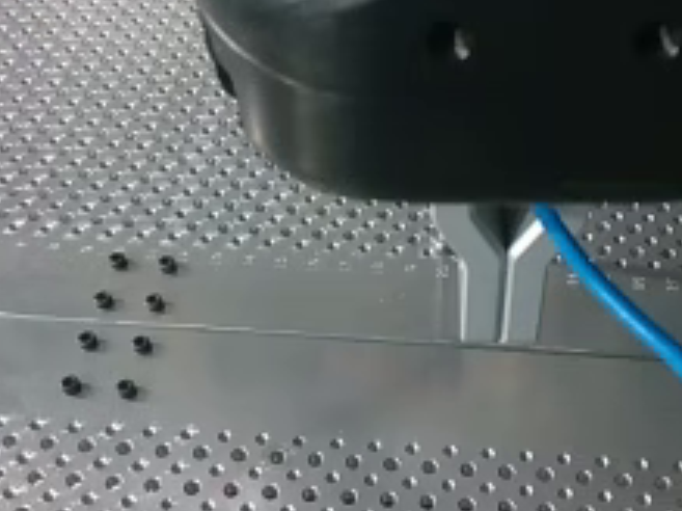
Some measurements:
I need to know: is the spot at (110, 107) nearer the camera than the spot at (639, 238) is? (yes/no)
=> no
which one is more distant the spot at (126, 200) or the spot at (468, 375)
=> spot at (126, 200)
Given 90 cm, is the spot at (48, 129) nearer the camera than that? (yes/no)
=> yes
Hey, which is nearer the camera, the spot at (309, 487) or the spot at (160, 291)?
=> spot at (309, 487)
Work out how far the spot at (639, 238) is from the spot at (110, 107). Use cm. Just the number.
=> 37.8
